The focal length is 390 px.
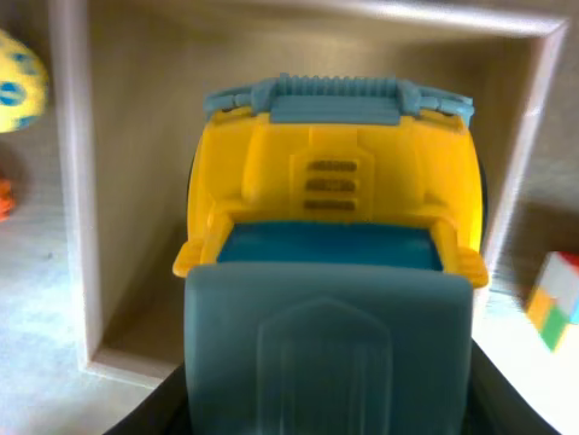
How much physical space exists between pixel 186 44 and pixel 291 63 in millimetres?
69

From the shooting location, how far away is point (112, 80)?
18.9cm

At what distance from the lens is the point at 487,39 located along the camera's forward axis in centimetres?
14.9

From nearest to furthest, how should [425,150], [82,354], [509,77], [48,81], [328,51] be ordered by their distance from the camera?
[425,150] → [509,77] → [82,354] → [328,51] → [48,81]

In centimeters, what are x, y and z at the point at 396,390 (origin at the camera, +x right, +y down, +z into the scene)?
(1.6, 2.6, 5.8)

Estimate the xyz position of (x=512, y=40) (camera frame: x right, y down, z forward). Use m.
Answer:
(0.084, -0.066, 0.140)

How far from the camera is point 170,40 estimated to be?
0.24 metres

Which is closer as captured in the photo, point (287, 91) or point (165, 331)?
point (287, 91)

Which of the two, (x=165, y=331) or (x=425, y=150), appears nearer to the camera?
(x=425, y=150)

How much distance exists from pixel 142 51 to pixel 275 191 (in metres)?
0.18

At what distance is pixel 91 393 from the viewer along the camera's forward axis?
0.36m

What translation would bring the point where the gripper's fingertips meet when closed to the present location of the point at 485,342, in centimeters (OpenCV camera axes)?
(13.3, 5.4, 17.3)

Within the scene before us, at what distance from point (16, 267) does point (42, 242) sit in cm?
4.0

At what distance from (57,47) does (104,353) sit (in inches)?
8.21

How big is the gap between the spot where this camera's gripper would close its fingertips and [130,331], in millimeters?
179

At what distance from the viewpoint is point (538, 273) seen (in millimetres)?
247

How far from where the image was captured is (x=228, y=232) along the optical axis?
0.237 ft

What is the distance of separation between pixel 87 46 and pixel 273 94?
0.431ft

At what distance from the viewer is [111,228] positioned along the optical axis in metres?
0.21

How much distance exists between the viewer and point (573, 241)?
236mm

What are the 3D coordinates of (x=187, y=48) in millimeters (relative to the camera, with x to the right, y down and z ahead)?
(-65, -108, 255)

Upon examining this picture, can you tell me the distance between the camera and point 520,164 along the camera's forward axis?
139 mm

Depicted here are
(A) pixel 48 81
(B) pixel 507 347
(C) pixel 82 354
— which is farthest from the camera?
(A) pixel 48 81

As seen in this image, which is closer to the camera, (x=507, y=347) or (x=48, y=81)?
(x=507, y=347)

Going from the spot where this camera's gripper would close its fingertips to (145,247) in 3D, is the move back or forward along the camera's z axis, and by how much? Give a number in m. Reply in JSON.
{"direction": "forward", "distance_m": 0.148}

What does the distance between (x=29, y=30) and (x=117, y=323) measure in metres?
0.21

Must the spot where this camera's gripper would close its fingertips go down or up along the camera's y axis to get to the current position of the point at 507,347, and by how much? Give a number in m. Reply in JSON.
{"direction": "down", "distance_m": 0.057}
